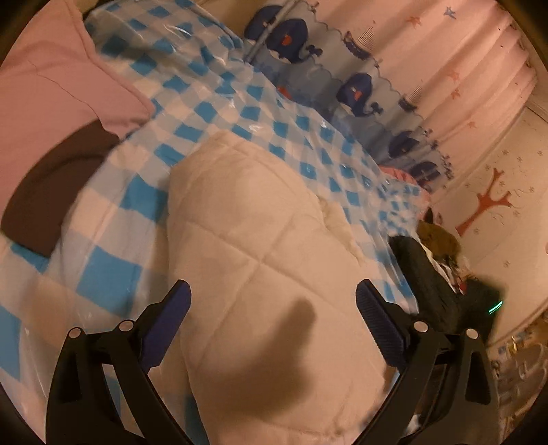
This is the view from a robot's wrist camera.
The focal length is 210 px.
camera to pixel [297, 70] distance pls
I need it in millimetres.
762 millimetres.
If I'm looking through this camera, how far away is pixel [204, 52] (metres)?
0.412 metres.
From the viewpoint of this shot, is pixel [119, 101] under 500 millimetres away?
Yes.
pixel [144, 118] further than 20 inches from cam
No.
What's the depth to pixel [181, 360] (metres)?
0.150 metres.
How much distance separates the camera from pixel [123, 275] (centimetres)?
16.3 centimetres.
